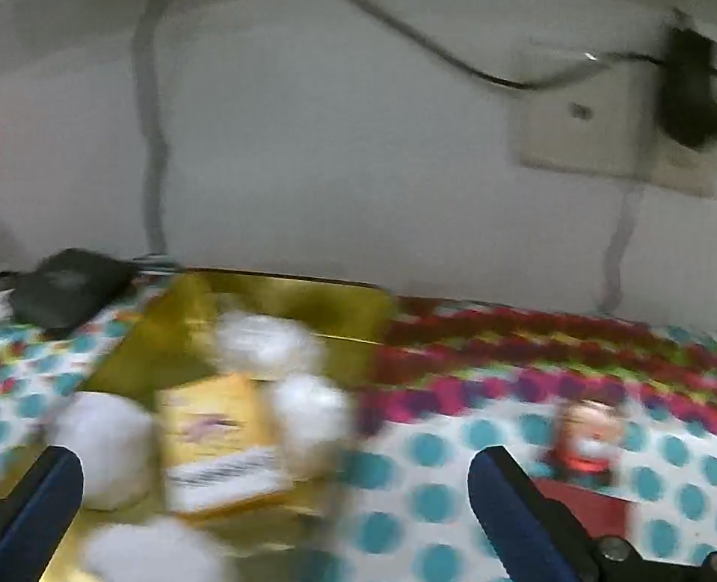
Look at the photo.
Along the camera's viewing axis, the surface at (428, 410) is 27.7 centimeters out.
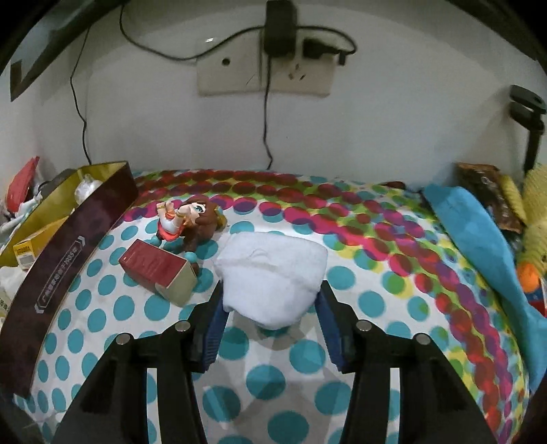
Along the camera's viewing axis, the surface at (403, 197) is 25.9 centimeters out.
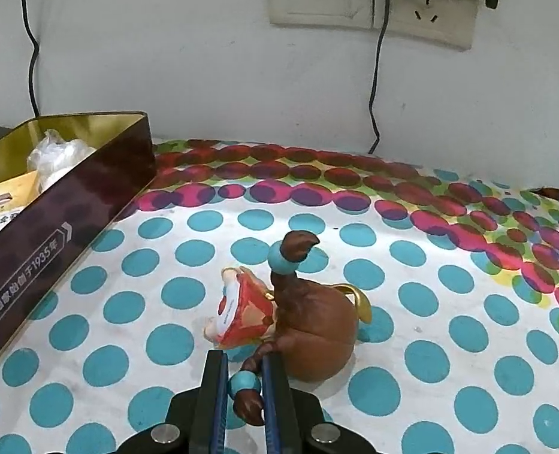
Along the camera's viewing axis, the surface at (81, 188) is 21.0 centimeters out.
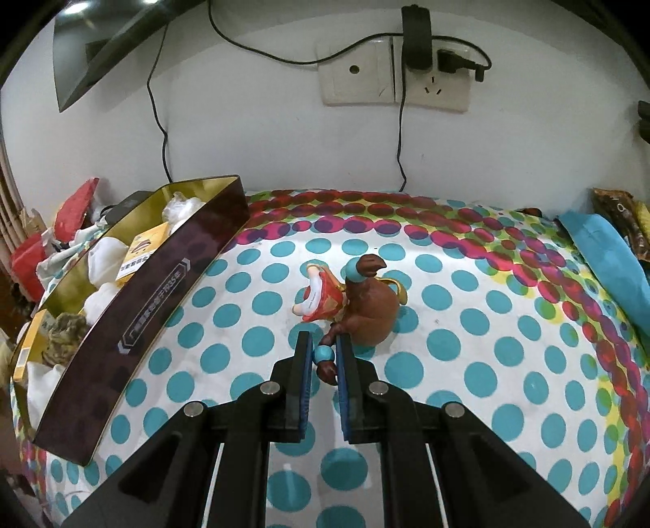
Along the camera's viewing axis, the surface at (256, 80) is 23.9 centimeters out.
